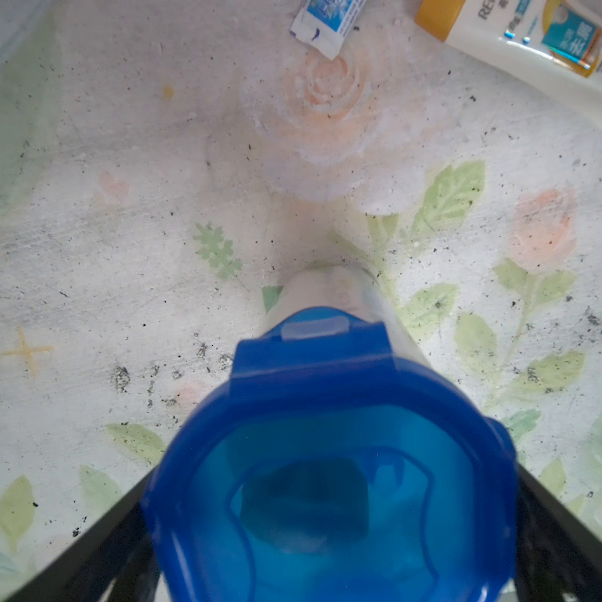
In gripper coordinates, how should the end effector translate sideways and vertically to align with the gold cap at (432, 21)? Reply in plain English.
In the end effector's frame, pointing the fingers straight at the gold cap at (432, 21) calls for a shift of 46mm to the right and 124mm up.
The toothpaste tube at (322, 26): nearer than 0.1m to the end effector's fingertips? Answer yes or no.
No.
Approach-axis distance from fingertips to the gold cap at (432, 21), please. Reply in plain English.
The approach-axis offset between the TCP and the gold cap at (432, 21) is 144mm.
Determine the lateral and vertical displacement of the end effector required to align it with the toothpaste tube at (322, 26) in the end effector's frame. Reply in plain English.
To center the toothpaste tube at (322, 26) on the tool axis, the gripper moves 9mm to the left and 124mm up.
